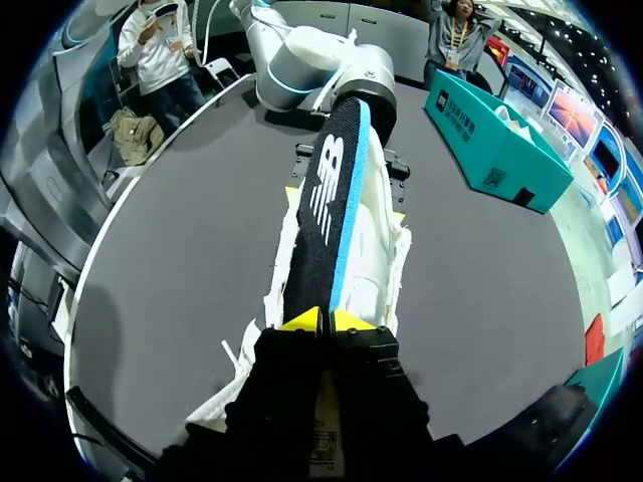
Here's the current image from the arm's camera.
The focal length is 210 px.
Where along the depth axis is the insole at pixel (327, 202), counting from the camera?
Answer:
13.6 cm.
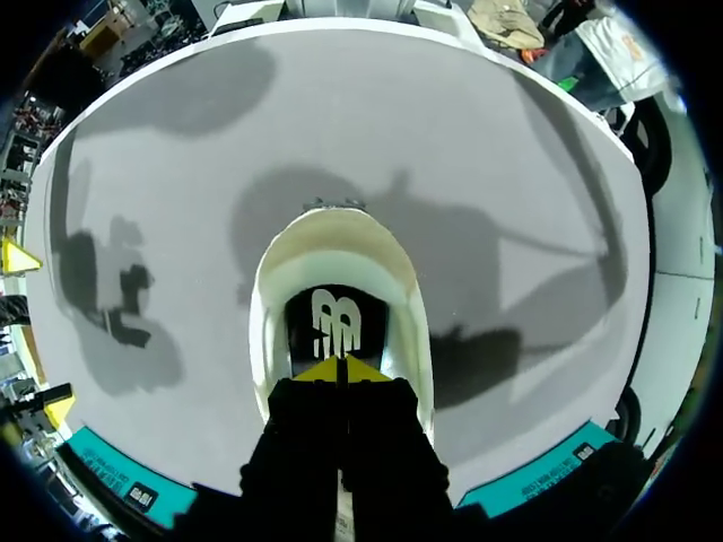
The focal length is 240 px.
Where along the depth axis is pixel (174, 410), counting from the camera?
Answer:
17.3 cm.
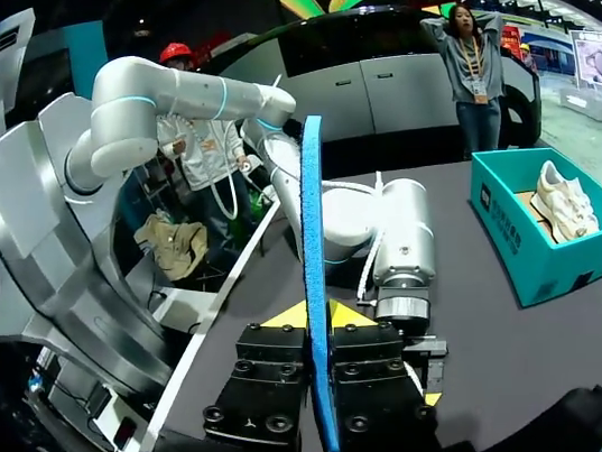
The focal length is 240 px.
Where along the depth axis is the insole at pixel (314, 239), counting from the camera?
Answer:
8.8 cm.
